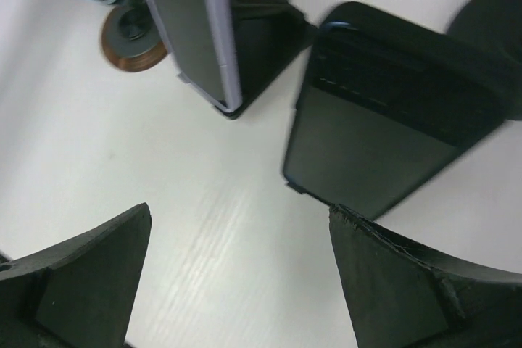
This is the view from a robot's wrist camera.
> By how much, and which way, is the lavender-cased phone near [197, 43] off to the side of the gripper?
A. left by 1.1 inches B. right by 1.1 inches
A. left by 1.1 inches
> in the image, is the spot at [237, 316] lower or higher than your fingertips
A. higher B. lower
B. lower
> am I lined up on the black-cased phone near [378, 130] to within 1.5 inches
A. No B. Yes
A. No
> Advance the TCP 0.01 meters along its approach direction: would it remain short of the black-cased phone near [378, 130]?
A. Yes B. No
A. Yes
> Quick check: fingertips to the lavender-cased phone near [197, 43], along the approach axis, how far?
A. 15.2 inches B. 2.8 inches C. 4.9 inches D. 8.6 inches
C. 4.9 inches
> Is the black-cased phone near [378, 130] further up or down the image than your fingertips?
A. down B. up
B. up
